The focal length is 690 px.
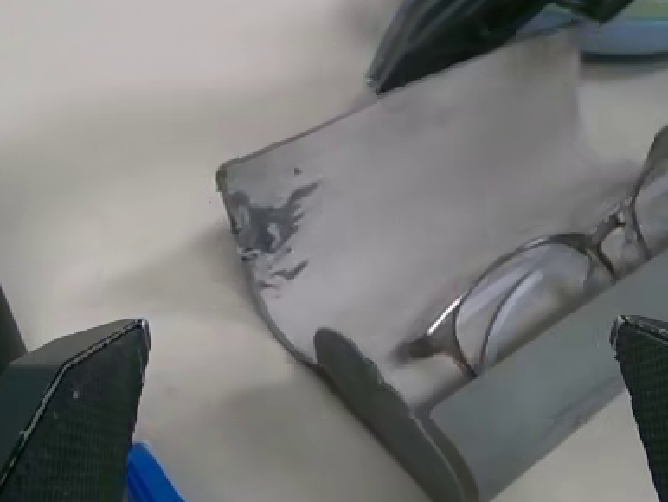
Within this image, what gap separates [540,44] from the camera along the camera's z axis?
0.24m

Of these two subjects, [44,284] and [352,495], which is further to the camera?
[44,284]

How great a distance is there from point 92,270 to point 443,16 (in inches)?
5.66

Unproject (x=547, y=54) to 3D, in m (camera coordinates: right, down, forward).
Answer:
(0.076, -0.070, 0.248)

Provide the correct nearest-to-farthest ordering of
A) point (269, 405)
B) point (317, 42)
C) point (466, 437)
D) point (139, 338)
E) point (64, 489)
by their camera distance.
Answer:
point (64, 489) < point (139, 338) < point (466, 437) < point (269, 405) < point (317, 42)

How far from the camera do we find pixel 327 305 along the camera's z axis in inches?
8.21

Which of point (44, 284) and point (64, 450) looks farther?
point (44, 284)

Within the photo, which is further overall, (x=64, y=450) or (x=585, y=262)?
(x=585, y=262)

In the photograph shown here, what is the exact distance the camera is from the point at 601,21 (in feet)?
0.77

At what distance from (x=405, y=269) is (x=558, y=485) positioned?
8.0cm

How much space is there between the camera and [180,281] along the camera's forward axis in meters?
0.23

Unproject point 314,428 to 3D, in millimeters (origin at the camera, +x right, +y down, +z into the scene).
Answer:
(-6, 48, 184)

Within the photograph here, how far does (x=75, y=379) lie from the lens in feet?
0.25

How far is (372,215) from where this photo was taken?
220mm

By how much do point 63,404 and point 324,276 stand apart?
0.14m

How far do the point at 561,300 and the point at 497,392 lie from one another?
2.11 inches

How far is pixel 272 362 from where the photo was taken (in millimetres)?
201

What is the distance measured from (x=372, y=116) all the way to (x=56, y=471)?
16.6cm

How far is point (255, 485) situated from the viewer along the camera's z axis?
0.17 metres

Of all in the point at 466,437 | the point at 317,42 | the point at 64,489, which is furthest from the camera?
the point at 317,42

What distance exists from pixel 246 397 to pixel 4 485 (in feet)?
0.44

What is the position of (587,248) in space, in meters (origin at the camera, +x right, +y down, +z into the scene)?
(0.079, -0.001, 0.216)

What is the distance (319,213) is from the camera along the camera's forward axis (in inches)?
8.37
